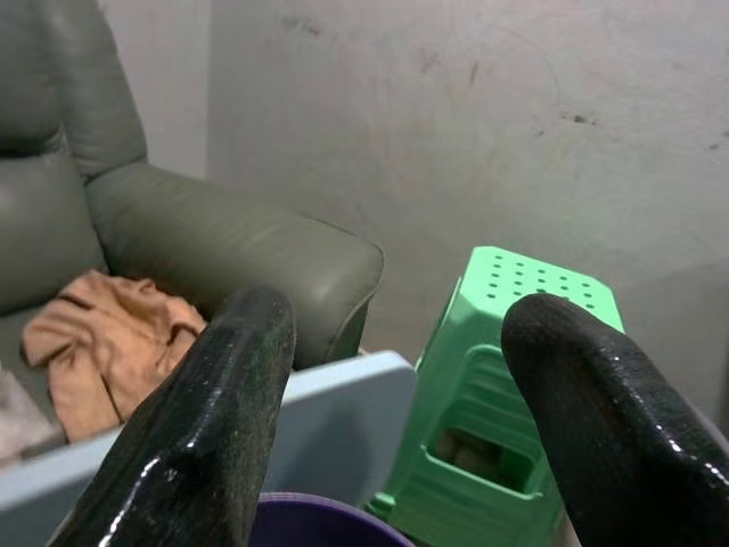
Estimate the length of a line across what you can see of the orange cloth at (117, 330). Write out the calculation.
Actual span ≈ 22.6 cm
Edge pixels: (51, 397), (157, 291)
Span in the image = √((157 − 51)² + (397 − 291)²) = 150 px
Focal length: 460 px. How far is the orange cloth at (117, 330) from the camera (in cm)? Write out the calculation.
Depth = focal length × actual span / span in the image = 460 × 22.6 / 150 = 69.3 cm
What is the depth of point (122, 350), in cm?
66.2
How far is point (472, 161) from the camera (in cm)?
98.6
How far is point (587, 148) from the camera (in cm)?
87.3
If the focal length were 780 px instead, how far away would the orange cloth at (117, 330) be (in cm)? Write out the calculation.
Depth = focal length × actual span / span in the image = 780 × 22.6 / 150 = 117.5 cm
